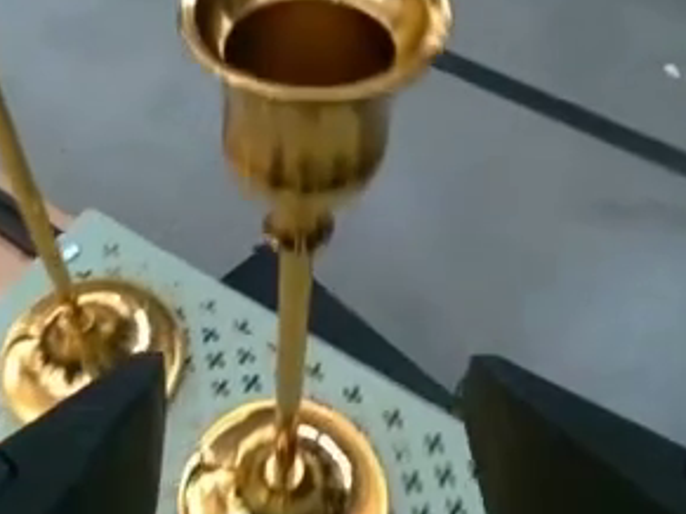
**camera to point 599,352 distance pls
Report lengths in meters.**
1.453 m

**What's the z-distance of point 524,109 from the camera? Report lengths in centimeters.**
180.3 cm

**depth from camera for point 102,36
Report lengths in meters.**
1.835 m

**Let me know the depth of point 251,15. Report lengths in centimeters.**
10.8 cm

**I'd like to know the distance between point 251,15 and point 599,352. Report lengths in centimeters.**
144.1 cm

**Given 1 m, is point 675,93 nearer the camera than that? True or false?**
false

